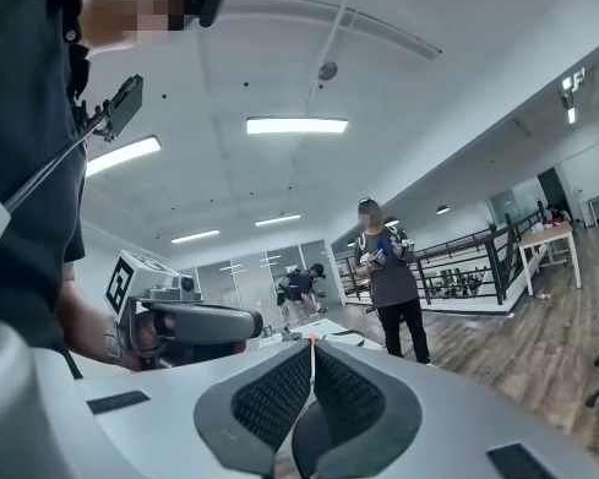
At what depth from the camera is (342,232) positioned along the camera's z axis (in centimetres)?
523.9

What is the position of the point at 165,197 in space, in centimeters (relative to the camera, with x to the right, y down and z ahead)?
(-307.1, -97.4, 375.5)

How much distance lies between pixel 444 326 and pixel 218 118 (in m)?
4.330

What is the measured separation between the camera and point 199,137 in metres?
2.598

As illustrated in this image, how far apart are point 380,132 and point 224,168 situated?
3.089m

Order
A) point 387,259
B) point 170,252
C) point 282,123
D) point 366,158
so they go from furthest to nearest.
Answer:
point 170,252 > point 366,158 > point 282,123 > point 387,259

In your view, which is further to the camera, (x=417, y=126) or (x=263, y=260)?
(x=263, y=260)

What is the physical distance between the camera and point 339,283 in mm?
5514

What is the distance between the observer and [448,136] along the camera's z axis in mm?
1806

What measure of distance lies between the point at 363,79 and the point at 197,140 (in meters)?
2.686

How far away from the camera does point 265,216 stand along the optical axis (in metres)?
5.680

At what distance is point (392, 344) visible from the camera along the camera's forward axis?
55.19 inches

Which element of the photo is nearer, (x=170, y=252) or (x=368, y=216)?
(x=368, y=216)

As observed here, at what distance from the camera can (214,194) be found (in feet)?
13.983

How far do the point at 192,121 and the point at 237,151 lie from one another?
975 mm

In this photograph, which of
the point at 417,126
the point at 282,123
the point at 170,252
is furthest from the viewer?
the point at 170,252

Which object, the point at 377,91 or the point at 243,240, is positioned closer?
the point at 377,91

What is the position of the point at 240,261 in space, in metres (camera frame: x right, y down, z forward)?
(-1.729, 0.639, 5.304)

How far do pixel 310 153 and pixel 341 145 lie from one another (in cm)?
65.3

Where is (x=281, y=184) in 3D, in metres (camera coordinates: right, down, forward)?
(-0.466, -1.384, 4.559)

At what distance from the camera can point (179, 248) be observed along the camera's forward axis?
5105 mm

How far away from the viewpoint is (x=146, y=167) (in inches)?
106.84

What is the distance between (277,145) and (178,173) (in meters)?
2.001
